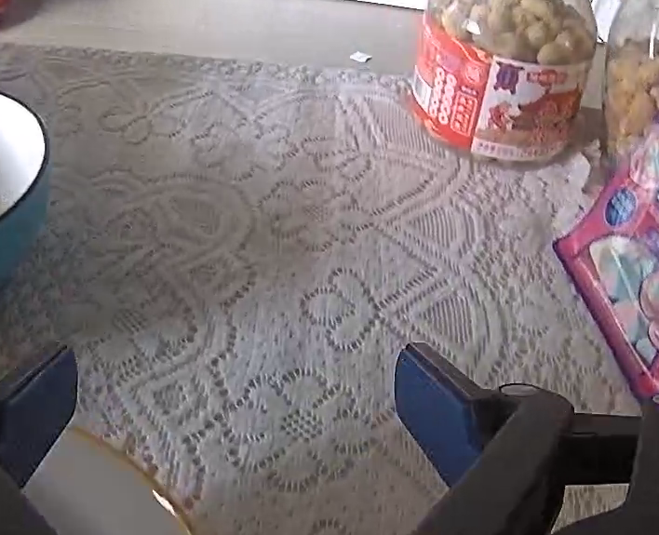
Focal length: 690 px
Operator: Judge whether the jar located at (504,47) lies more than 0.6 metres away from the camera. (Y/N)
Robot: N
Operator: Could you estimate how far pixel (595,262) is from the camera? A rough figure will do.
Robot: Relative to the camera, pixel (595,262) sits at a depth of 0.37 metres.
Operator: Estimate the distance between the camera and pixel (253,474). A rough figure will do.
Robot: The camera is separated from pixel (253,474) by 0.28 metres.
Operator: Please give distance of the jar located at (504,47) from pixel (253,474). A rough figure will do.
Robot: The actual distance between the jar located at (504,47) and pixel (253,474) is close to 0.29 metres.
Operator: distance camera pixel (211,160)
A rough figure will do.
Robot: The camera is separated from pixel (211,160) by 0.43 metres.
